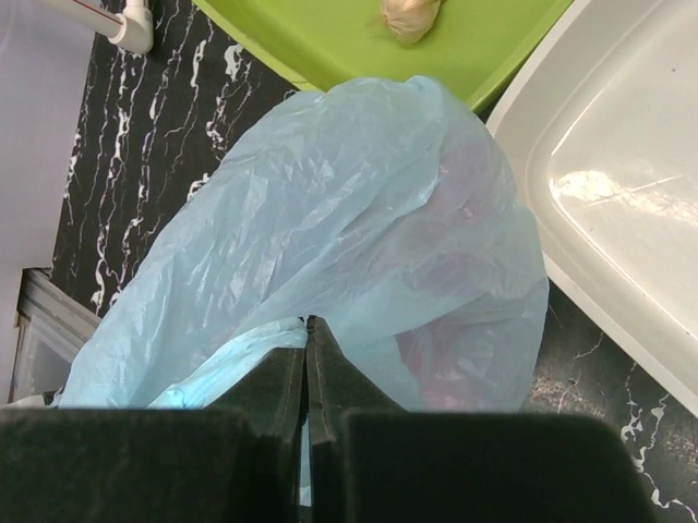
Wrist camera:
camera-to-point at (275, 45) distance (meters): 0.418
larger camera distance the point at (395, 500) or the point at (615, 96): point at (615, 96)
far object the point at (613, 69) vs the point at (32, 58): point at (32, 58)
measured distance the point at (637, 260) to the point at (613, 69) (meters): 0.133
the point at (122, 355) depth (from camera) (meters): 0.143
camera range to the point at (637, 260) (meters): 0.335
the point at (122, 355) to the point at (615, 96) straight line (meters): 0.354
